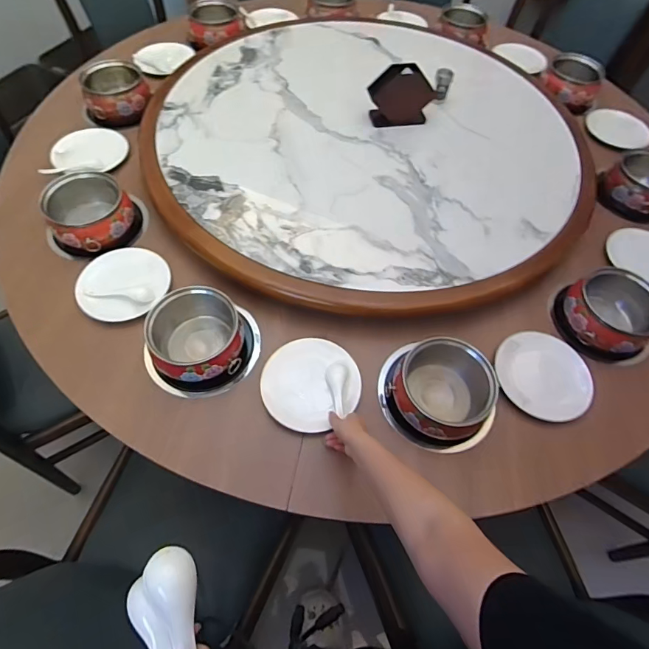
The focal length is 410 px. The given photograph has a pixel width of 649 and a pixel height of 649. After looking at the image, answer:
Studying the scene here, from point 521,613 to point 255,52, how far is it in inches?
61.66

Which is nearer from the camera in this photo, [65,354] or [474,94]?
[65,354]

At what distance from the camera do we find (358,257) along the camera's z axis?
2.843 ft

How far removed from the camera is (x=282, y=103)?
1.107 metres

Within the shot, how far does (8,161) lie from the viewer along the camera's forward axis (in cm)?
102.5

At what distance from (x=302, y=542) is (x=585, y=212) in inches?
63.11

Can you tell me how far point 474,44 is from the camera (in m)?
1.392

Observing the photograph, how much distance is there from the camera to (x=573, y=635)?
2.519 ft

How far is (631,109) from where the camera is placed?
1.236 m

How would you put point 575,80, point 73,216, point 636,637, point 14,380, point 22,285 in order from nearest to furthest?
point 636,637 < point 22,285 < point 73,216 < point 14,380 < point 575,80

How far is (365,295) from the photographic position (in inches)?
32.46

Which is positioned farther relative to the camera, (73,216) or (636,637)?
(73,216)

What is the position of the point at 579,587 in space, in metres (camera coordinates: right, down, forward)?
(0.543, 0.560, 0.878)

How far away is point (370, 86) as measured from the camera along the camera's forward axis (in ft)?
3.409

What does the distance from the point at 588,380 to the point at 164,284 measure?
2.795 feet

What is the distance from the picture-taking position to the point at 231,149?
3.373ft

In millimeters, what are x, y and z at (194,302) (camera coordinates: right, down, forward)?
(-257, -44, 814)

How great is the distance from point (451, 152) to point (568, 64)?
0.628m

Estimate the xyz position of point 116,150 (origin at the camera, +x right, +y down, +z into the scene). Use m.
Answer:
(-0.534, -0.449, 1.061)

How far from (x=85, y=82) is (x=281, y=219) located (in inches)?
28.91

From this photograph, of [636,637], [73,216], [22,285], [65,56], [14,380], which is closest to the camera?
[636,637]

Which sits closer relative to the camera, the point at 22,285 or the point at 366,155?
the point at 22,285

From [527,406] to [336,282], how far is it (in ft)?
1.420
